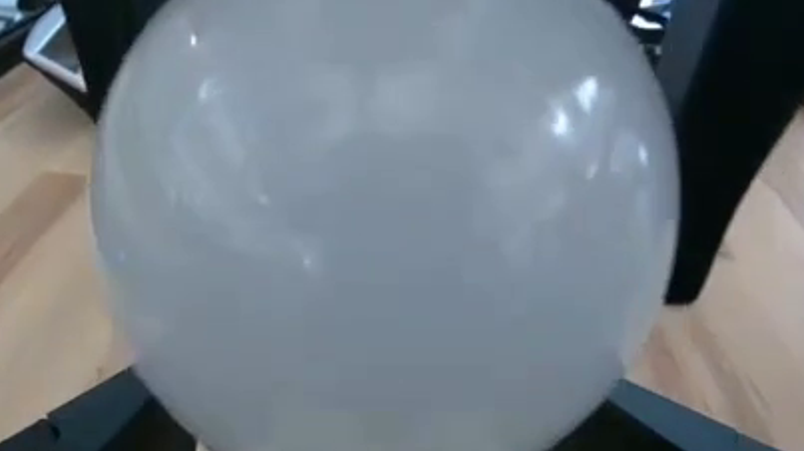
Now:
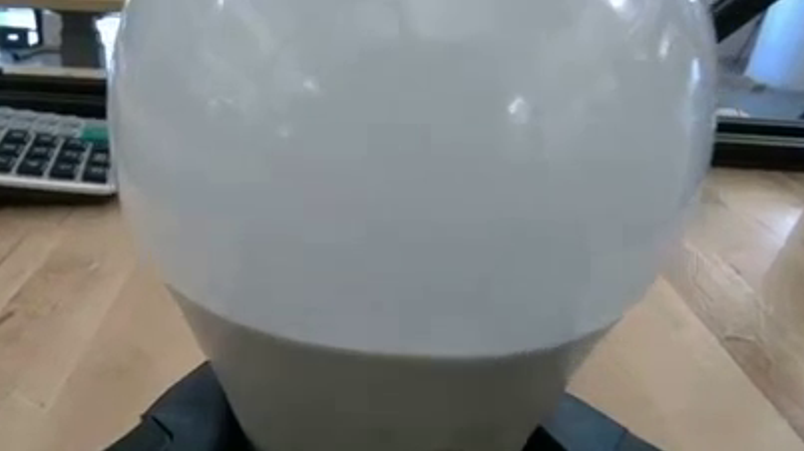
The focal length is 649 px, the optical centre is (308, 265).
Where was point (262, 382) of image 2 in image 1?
on the gripper
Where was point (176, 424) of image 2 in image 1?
on the gripper
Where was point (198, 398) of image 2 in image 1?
on the gripper
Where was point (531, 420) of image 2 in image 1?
on the gripper
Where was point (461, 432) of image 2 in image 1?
on the gripper
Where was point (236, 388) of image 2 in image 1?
on the gripper
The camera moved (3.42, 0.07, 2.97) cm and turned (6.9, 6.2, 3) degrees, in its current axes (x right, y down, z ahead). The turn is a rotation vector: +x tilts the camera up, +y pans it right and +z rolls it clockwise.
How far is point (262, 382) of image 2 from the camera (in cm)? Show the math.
Match in image 1: it moves with the camera, so can't triangulate
Depth by eye ≈ 6.4 cm
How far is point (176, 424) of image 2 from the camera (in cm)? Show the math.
Match in image 1: it moves with the camera, so can't triangulate
Depth by eye ≈ 7.4 cm
